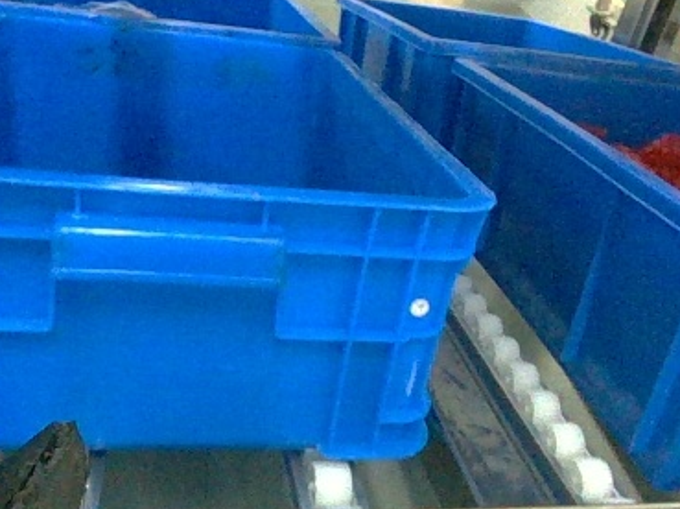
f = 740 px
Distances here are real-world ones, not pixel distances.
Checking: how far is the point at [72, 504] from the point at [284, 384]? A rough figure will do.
approx. 30 centimetres
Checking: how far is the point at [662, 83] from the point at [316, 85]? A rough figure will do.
approx. 41 centimetres
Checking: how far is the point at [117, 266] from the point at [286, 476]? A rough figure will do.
approx. 17 centimetres
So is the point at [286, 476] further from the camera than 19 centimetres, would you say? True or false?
true
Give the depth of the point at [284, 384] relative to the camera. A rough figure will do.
approx. 39 centimetres
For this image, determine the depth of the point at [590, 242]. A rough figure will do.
approx. 53 centimetres
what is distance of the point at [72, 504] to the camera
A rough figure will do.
approx. 9 centimetres
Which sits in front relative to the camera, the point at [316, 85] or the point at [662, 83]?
the point at [316, 85]
